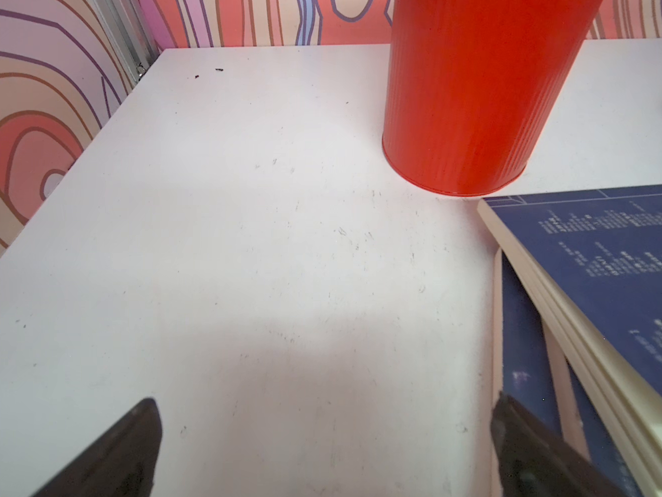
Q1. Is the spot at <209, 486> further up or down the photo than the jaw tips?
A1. down

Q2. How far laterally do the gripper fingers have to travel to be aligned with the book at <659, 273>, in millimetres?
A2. 144 millimetres right

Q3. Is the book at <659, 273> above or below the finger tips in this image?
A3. above

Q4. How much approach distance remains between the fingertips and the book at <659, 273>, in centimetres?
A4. 6 centimetres

